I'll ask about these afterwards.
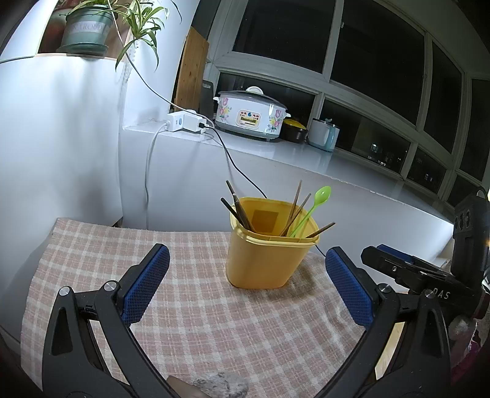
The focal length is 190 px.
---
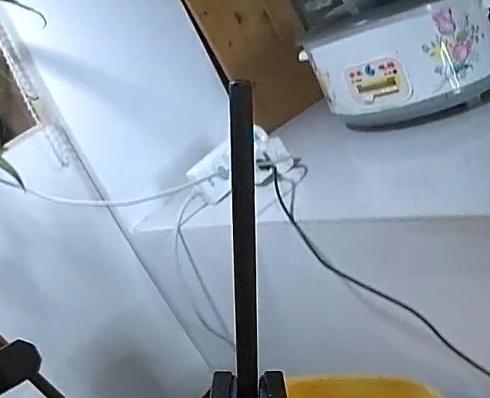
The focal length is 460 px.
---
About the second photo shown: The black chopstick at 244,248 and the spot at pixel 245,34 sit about 81 cm from each other.
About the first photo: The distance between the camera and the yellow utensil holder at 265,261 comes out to 27 cm.
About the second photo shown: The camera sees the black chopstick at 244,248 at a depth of 10 cm.
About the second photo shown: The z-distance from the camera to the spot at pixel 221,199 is 60 cm.
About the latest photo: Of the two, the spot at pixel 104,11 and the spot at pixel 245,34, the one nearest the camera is the spot at pixel 104,11.
